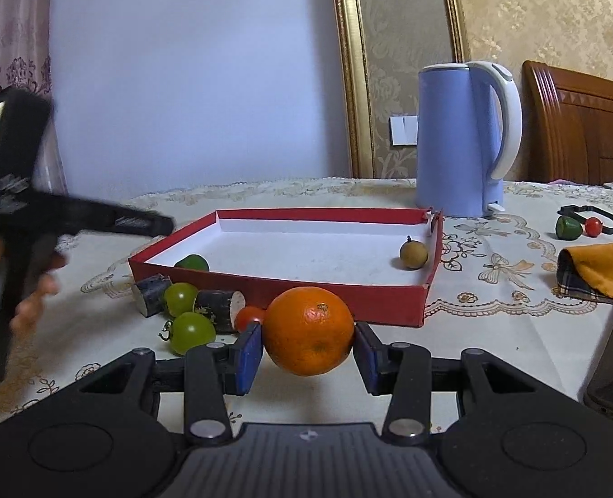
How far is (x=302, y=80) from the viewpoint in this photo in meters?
1.003

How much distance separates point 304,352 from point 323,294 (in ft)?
0.079

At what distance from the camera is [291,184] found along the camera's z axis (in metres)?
0.776

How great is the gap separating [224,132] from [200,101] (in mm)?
144

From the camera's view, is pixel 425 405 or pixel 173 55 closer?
pixel 425 405

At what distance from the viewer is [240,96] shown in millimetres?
1038

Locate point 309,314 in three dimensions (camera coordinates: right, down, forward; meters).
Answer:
(0.001, 0.024, 0.123)

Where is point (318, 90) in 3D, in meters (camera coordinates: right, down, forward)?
(0.037, -0.513, 1.009)

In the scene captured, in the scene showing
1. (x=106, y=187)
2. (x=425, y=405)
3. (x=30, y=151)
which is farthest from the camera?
(x=106, y=187)

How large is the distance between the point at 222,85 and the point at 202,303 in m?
1.001

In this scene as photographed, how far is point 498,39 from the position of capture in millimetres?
828

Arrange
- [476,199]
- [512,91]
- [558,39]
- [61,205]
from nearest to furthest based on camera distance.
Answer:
[61,205]
[512,91]
[476,199]
[558,39]

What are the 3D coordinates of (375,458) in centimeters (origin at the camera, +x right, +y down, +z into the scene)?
(1.2, 3.6, 4.9)

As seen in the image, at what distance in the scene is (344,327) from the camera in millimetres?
126

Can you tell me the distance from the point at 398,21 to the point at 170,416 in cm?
108.2

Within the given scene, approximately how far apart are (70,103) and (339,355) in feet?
5.009

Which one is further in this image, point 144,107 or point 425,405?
point 144,107

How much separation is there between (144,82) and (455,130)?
1.105 metres

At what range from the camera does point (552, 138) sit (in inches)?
32.16

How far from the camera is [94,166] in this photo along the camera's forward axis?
1166 millimetres

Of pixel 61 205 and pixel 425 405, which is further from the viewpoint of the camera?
pixel 61 205

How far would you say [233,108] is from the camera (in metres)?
1.054

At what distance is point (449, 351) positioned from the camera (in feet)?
0.678
